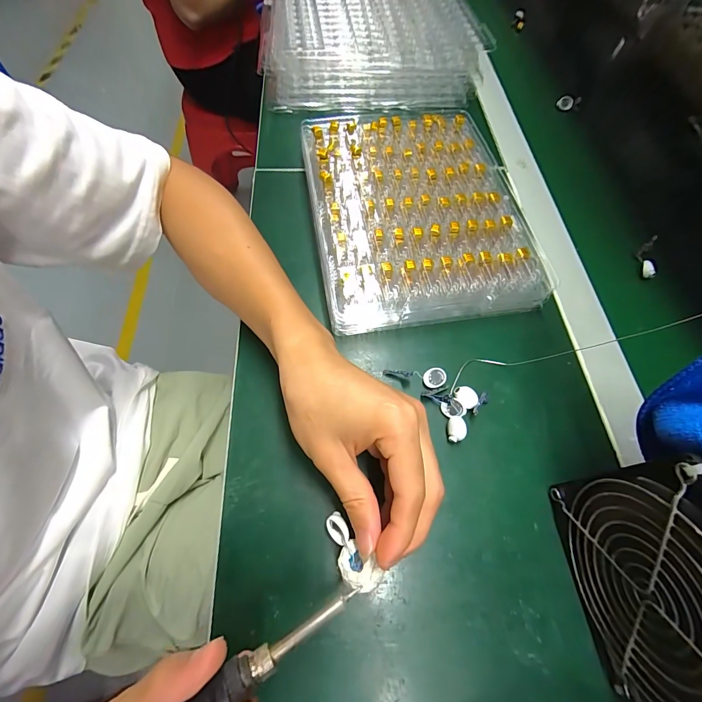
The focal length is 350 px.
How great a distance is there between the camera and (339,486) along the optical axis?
0.21 m

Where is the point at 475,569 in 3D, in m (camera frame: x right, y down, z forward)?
(0.083, 0.145, 0.233)

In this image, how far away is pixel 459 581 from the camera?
0.23m

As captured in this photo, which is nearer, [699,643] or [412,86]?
[699,643]

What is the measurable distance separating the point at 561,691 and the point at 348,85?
60.2cm

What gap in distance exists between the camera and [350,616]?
0.726ft

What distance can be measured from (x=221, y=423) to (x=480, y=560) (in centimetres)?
31.3

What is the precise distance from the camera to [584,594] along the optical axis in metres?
0.22

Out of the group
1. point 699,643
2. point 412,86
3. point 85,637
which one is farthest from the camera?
point 412,86

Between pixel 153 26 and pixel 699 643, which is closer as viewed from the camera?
pixel 699 643

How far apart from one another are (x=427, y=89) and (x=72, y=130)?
0.40m

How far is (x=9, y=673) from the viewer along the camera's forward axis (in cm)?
32.0

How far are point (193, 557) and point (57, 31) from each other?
4.231 feet

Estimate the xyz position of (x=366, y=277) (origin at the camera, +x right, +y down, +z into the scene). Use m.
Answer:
(0.013, -0.063, 0.299)

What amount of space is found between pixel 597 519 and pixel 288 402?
0.20 m

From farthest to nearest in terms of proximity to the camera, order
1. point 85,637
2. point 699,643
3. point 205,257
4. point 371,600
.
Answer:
point 85,637
point 205,257
point 371,600
point 699,643

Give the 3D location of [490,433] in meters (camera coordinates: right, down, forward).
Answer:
(0.110, 0.065, 0.277)

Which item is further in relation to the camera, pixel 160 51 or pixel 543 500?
pixel 160 51

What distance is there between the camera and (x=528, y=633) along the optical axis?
21.9 centimetres

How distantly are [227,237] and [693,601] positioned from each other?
349mm

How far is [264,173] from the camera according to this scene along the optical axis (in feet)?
1.34

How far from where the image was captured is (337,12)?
46.1 centimetres

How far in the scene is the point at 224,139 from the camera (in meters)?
0.96
